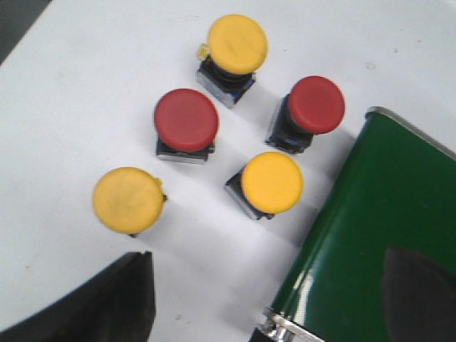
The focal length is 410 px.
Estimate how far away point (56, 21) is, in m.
0.302
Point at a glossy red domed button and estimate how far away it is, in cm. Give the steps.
Position in the image: (316, 108)
Opposite edges: (296, 84), (337, 125)
Size in pixels = √((337 − 296)² + (125 − 84)²) = 58 px
True size ≈ 3.7 cm
Distance from the camera = focal length × true size ÷ size in pixels = 410 × 3.7 ÷ 58 = 26.2 cm
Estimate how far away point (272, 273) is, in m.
0.317
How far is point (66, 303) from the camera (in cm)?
8.3
